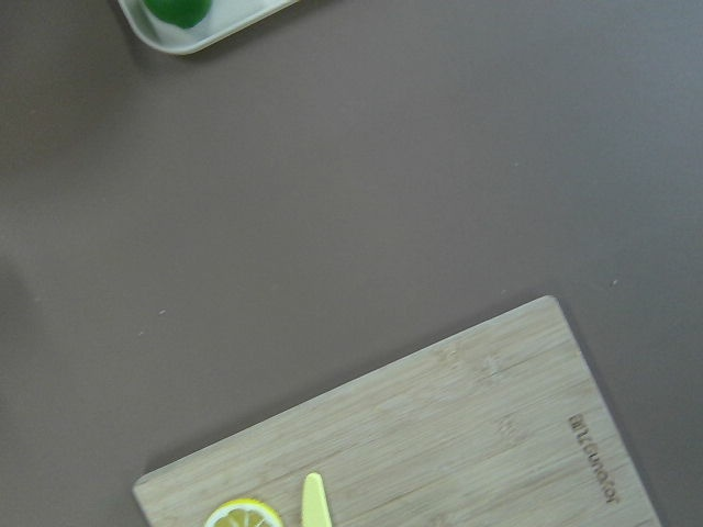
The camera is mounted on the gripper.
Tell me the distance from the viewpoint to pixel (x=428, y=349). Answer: I'd say 14.3 in.
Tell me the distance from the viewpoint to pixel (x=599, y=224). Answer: I'd say 14.9 in.
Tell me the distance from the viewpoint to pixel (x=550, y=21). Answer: I'd say 14.9 in.
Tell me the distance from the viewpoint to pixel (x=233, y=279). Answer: I'd say 14.8 in.
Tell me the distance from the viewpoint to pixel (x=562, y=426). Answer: I'd say 14.1 in.
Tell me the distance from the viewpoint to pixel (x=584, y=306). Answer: I'd say 14.8 in.
